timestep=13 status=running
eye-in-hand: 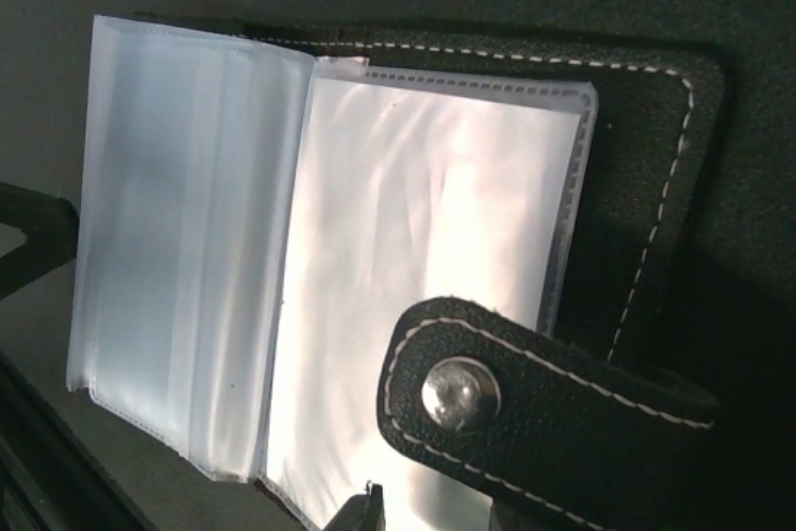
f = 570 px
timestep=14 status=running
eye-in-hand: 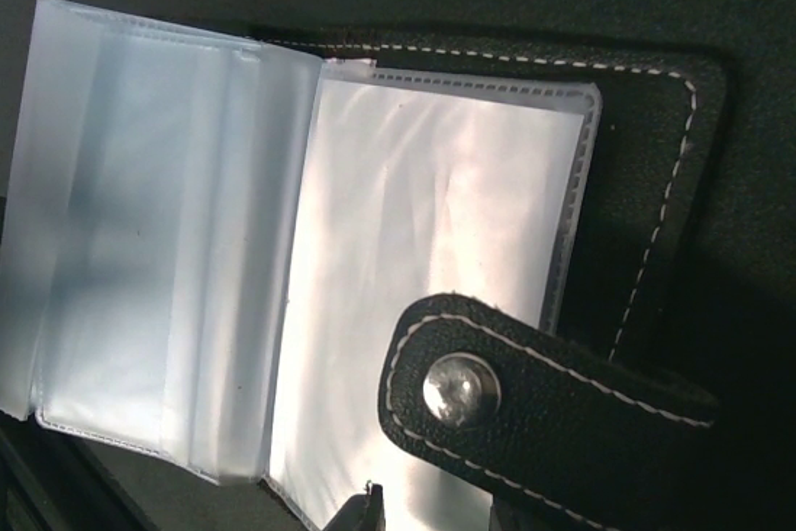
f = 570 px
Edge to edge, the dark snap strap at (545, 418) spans 0.020 m.
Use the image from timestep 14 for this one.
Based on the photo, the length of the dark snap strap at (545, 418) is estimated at 0.037 m.
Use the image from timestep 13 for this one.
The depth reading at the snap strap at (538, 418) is 0.065 m.
